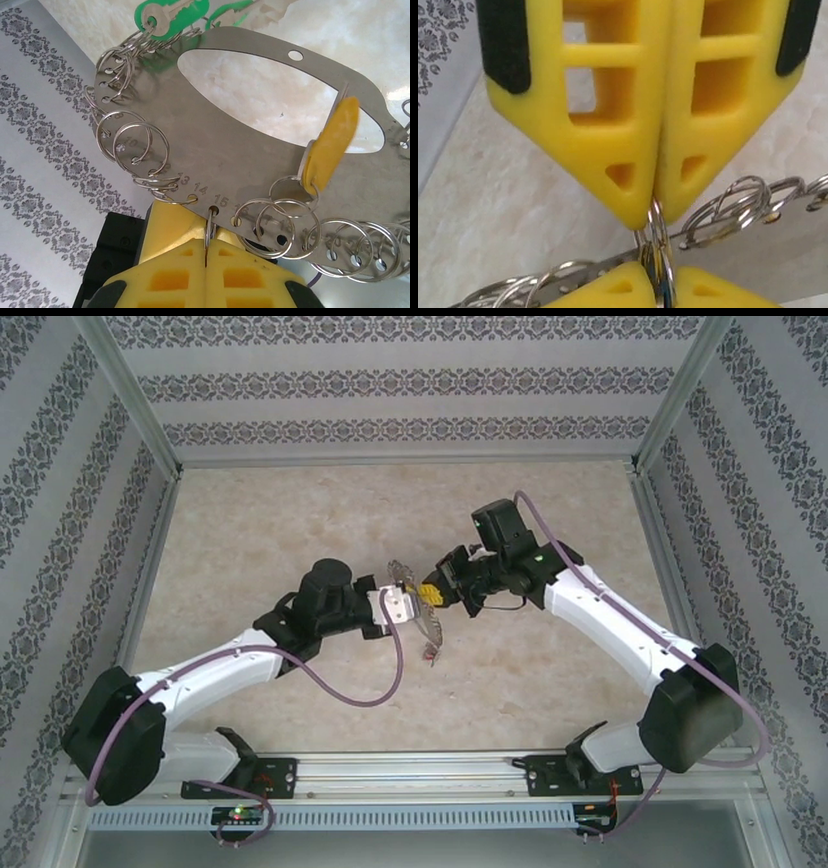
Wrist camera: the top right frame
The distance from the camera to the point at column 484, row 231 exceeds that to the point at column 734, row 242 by 12.9 inches.
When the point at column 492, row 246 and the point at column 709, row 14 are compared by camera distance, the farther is the point at column 492, row 246.
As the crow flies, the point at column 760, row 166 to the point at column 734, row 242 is 7.6 inches.
